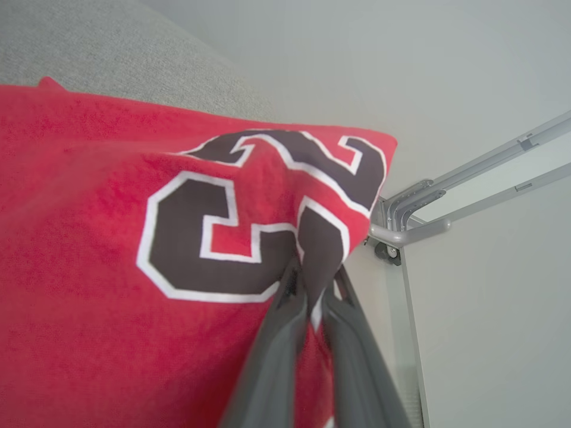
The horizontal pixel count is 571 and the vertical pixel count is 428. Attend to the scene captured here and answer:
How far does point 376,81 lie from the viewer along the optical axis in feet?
1.974

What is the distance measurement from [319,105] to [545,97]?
478 millimetres

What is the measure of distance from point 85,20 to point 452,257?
783 millimetres

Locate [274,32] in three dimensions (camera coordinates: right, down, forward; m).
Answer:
(-0.019, -0.326, 0.552)

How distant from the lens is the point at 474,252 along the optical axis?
666mm

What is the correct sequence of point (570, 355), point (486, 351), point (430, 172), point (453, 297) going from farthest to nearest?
point (430, 172) → point (453, 297) → point (486, 351) → point (570, 355)

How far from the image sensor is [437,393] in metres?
0.566

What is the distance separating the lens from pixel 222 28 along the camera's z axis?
55.5 cm

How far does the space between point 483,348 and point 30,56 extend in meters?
0.768

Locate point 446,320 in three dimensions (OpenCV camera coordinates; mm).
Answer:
(372, 246, 630)

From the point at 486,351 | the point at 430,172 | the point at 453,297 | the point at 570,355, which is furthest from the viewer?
the point at 430,172

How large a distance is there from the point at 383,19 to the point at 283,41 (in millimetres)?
181

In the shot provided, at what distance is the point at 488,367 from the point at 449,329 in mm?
108

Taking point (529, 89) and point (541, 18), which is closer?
point (541, 18)

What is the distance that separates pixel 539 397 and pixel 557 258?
0.874 ft

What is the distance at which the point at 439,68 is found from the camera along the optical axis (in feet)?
1.853

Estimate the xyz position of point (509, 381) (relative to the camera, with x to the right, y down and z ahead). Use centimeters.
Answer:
(41.9, 31.3, 48.5)

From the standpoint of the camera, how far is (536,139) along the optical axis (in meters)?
0.615

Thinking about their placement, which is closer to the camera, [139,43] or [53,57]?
[53,57]

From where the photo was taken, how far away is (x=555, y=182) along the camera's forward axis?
56.6cm

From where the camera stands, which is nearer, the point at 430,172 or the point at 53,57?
the point at 53,57

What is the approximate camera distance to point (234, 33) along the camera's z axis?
56.1 cm

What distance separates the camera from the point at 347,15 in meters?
0.515
